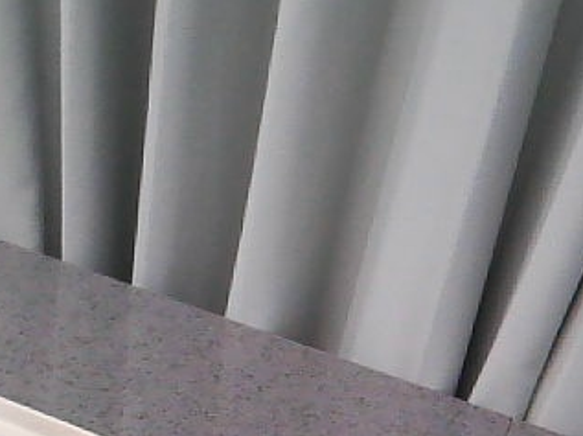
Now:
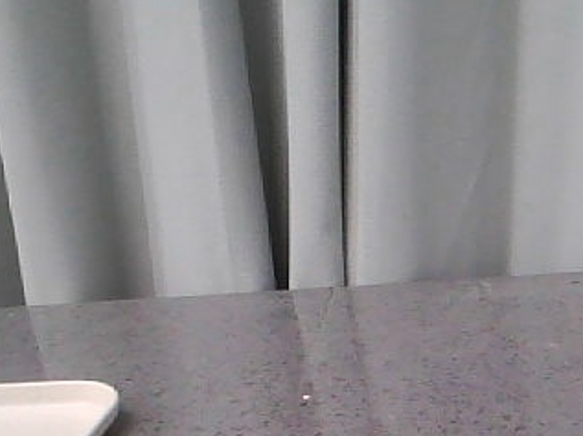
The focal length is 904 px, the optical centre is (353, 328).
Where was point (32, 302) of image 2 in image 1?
[231, 316]
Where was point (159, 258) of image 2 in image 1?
[358, 319]
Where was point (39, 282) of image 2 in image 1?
[245, 298]
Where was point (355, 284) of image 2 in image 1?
[534, 423]
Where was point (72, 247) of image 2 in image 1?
[284, 281]
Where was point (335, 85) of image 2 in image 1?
out of view
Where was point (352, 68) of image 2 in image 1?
out of view
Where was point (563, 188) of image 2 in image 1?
out of view
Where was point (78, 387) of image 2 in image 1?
out of view
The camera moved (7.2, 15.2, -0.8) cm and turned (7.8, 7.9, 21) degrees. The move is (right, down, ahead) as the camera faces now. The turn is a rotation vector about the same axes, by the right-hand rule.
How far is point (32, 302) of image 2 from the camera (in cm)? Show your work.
Match in image 1: (231, 316)
Lens distortion: small
Without the rotation = (231, 316) rotated by (-7.8, -7.9, -21) degrees = (128, 508)
Disparity in y = 508 − 302 = 206 px
Pixels from centre = 508 − 328 = 180 px
Depth = (focal length × move down − pixels from centre × move ahead) ÷ disparity = (904 × 15.2 − 180 × (-0.8)) ÷ 206 = (13740.8 − (-144)) ÷ 206 = 13884.8 ÷ 206 = 67.4 cm
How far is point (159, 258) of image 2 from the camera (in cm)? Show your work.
Match in image 1: (358, 319)
Lens distortion: small
Without the rotation = (358, 319) rotated by (-7.8, -7.9, -21) degrees = (254, 462)
Disparity in y = 462 − 258 = 204 px
Pixels from centre = 462 − 328 = 134 px
Depth = (focal length × move down − pixels from centre × move ahead) ÷ disparity = (904 × 15.2 − 134 × (-0.8)) ÷ 204 = (13740.8 − (-107.2)) ÷ 204 = 13848 ÷ 204 = 67.9 cm
